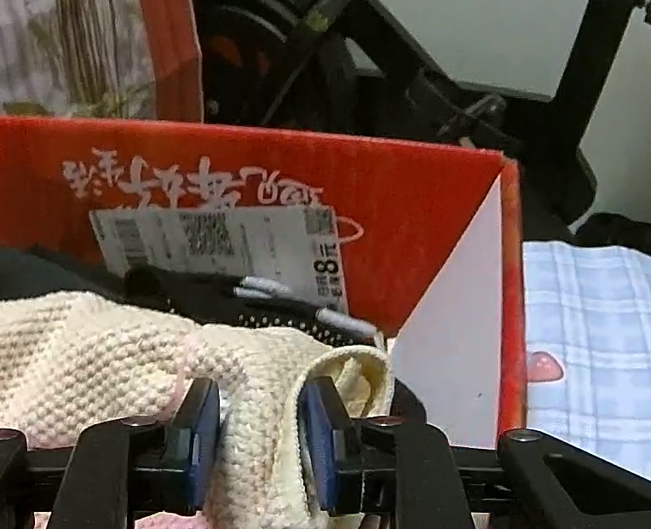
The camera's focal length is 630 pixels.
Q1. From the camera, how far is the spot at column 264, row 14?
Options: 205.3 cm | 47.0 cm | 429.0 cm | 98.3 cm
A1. 98.3 cm

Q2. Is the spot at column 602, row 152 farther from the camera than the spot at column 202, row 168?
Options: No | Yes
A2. Yes

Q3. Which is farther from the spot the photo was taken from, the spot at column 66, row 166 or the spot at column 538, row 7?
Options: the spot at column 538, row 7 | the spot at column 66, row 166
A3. the spot at column 538, row 7

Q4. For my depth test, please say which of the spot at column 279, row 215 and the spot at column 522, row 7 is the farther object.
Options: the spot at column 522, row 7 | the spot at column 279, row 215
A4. the spot at column 522, row 7

